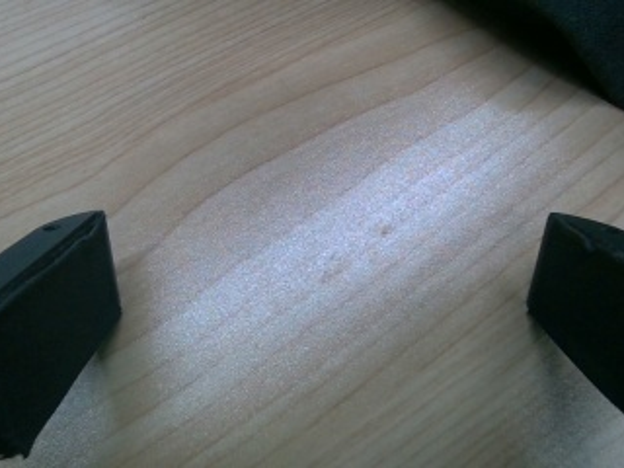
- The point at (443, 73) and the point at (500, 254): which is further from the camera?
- The point at (443, 73)
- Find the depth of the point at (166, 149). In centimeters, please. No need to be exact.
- 11 cm
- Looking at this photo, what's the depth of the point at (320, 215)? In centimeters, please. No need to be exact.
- 11 cm
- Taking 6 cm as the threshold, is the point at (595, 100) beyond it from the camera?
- Yes
